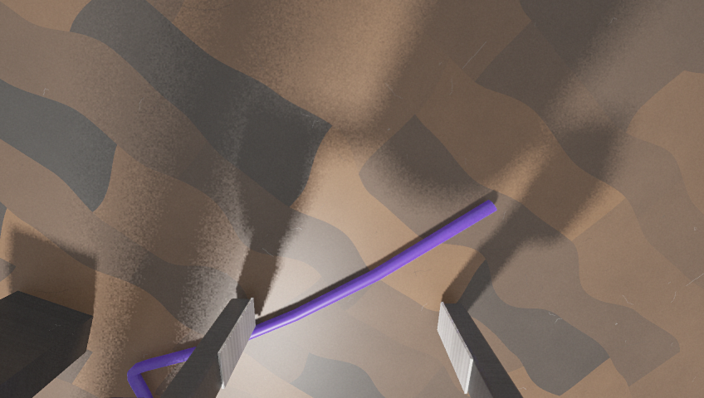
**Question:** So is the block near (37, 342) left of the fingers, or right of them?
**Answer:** Left

